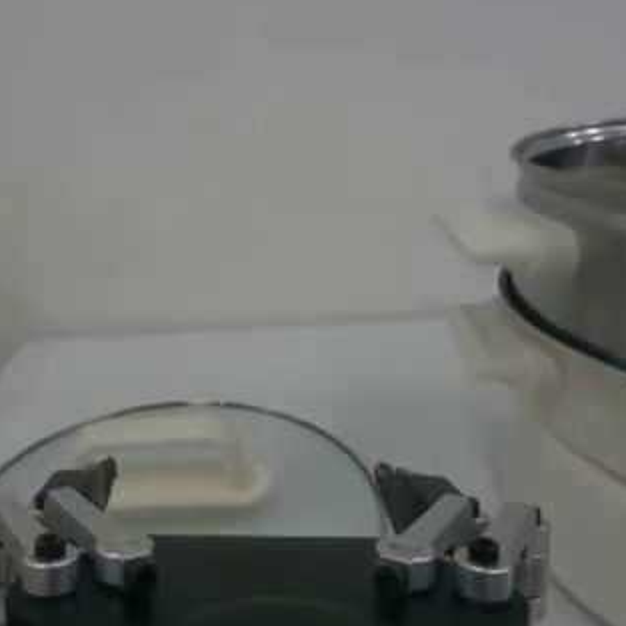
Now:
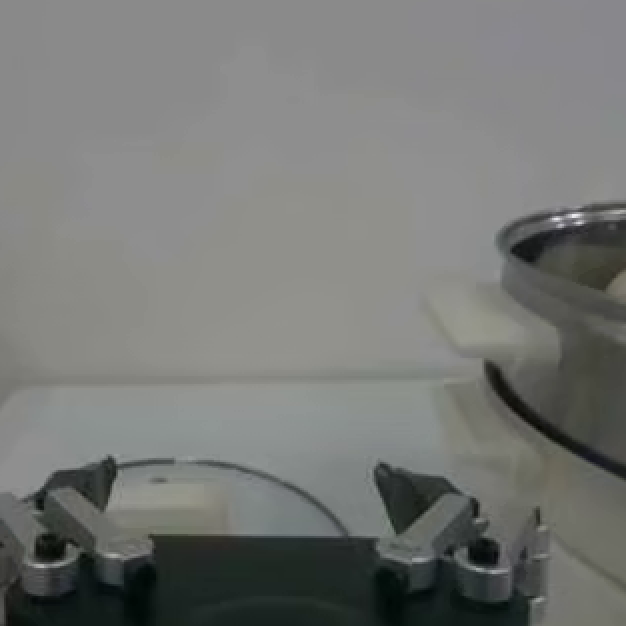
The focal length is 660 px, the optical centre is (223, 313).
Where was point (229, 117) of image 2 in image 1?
[231, 54]
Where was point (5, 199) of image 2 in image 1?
[6, 148]
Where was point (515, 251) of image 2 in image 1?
[530, 160]
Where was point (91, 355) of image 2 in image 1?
[99, 305]
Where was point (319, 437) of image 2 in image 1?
[331, 377]
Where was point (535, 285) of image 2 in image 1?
[551, 188]
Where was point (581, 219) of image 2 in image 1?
[598, 134]
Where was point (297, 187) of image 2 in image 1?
[303, 125]
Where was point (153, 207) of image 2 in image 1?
[156, 151]
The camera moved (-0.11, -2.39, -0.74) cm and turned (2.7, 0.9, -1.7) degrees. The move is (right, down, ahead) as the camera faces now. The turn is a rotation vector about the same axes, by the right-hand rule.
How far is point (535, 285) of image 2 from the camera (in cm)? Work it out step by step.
Match in image 1: (551, 188)
Lens distortion: small
Without the rotation = (551, 188) rotated by (-2.7, -0.9, 1.7) degrees = (539, 230)
Parallax in y = 230 − 285 = -55 px
Pixels from centre = 230 − 313 = -83 px
Depth = (focal length × move down − pixels from centre × move ahead) / parallax = (660 × (-2.39) − (-83) × (-0.74)) / (-55) = (-1577.4 − 61.42) / (-55) = -1638.82 / (-55) = 29.8 cm
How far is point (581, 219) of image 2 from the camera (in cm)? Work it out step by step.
Match in image 1: (598, 134)
Lens distortion: small
Without the rotation = (598, 134) rotated by (-2.7, -0.9, 1.7) degrees = (585, 179)
Parallax in y = 179 − 219 = -40 px
Pixels from centre = 179 − 313 = -134 px
Depth = (focal length × move down − pixels from centre × move ahead) / parallax = (660 × (-2.39) − (-134) × (-0.74)) / (-40) = (-1577.4 − 99.16) / (-40) = -1676.56 / (-40) = 41.9 cm
